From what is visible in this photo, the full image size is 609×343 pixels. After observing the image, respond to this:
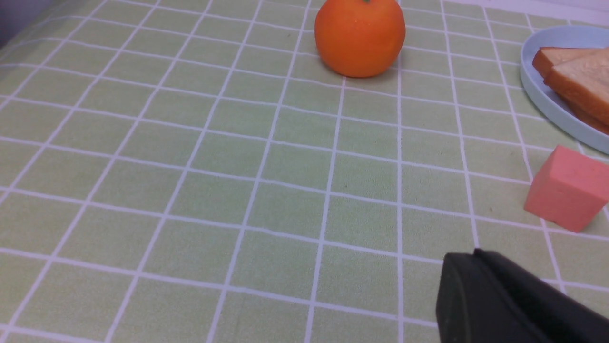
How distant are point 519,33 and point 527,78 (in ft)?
0.367

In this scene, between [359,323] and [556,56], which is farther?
[556,56]

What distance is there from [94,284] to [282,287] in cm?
10.0

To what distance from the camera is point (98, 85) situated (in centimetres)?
33.5

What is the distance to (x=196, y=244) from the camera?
0.252m

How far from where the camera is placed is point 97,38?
37.5 cm

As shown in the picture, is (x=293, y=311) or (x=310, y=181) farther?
(x=310, y=181)

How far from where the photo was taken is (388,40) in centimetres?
34.2

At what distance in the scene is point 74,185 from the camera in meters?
0.271

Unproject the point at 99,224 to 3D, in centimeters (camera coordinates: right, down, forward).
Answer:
(-12.2, 2.8, 25.4)

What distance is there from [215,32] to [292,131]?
14.7 cm

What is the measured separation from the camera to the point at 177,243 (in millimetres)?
250

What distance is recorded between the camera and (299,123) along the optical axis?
32.9 cm

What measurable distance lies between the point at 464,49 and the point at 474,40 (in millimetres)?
23

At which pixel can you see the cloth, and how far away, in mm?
[238,190], 280 mm

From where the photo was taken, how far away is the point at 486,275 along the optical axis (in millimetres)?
101

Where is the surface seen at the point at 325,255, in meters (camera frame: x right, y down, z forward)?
(0.011, 0.046, 0.255)

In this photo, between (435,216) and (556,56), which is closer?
(435,216)
